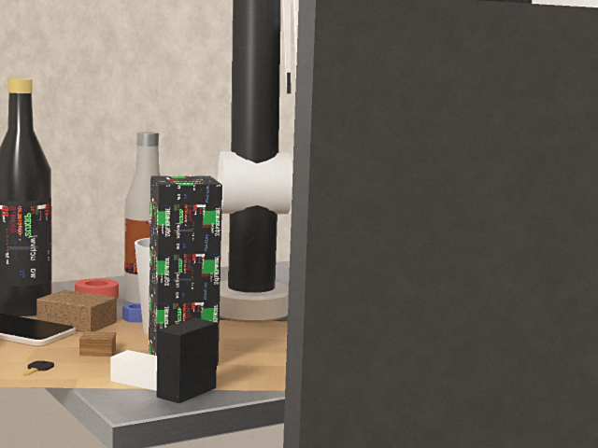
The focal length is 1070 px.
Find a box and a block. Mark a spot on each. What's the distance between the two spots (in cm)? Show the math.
Box: at (184, 252), depth: about 116.7 cm
Block: at (135, 370), depth: about 112.0 cm
Difference across the image: about 13.0 cm
Depth difference = 116.7 - 112.0 = 4.7 cm
Straight-line distance = sqrt(difference across the image^2 + depth difference^2) = sqrt(13.0^2 + 4.7^2) = 13.8 cm
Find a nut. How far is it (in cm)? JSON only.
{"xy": [132, 313], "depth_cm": 136.2}
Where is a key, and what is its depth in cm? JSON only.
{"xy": [38, 367], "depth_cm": 116.4}
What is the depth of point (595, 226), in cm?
79.5
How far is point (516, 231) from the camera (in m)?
0.755
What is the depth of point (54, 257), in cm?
460.4
